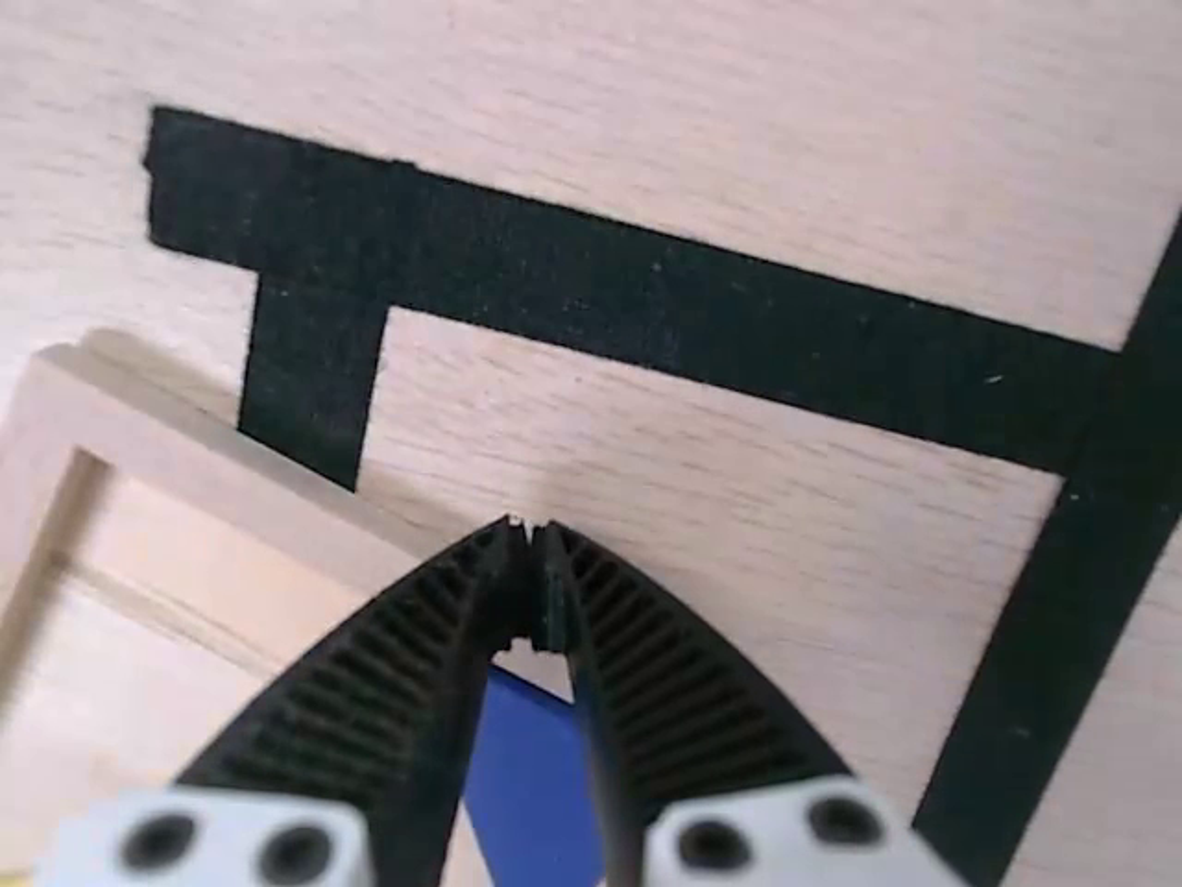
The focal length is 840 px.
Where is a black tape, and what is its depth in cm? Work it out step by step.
Position in the image: (1110, 525)
Endpoints: (1039, 539), (1142, 586)
Size in the image = sqrt((1142 - 1039)^2 + (586 - 539)^2) = 113 px
True size: about 1.8 cm
Depth = focal length * true size / size in the image = 840 * 1.8 / 113 = 13.4 cm
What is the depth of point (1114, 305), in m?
0.113
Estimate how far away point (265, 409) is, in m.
0.124
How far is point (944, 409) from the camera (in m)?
0.118
